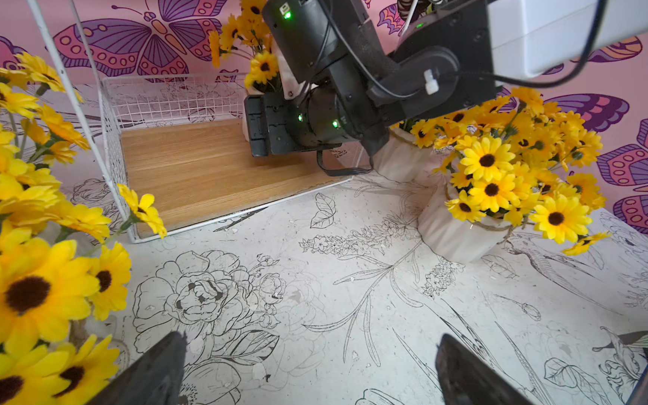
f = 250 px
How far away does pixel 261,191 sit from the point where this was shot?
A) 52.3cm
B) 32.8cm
B
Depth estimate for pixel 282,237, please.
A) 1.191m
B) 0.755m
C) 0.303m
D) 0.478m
C
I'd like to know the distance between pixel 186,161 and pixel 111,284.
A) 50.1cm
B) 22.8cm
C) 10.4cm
B
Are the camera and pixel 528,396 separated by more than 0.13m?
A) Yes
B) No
A
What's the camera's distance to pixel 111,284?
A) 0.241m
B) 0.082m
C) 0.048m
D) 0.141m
D
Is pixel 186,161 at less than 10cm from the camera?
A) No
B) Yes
A
